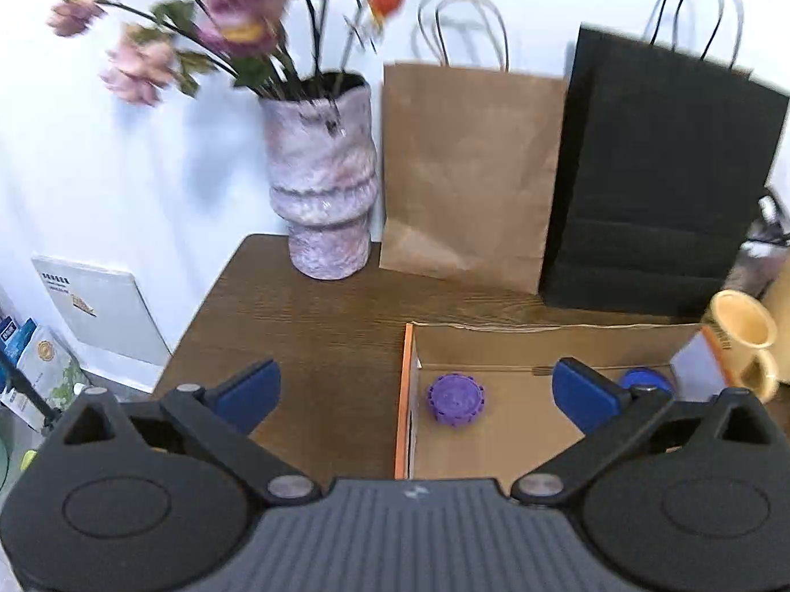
If this photo were printed across a two-page spread, which page would the black paper bag at (669, 142) be on, left or right?
Answer: right
Which side of the image centre is crowded by the black paper bag at (669, 142), left or right?
Answer: right
If the photo were flipped horizontally, which side would the cardboard box at (520, 429) be on, right or left?
Answer: left
Turning the picture 90 degrees anticlockwise into portrait, which half would hold the yellow mug at (742, 328), the bottom or top?
Answer: top
Photographed from the same distance, which would take up more pixels in the image, the black paper bag at (669, 142) or the round purple ribbed plastic cap at (456, 398)?
Answer: the black paper bag
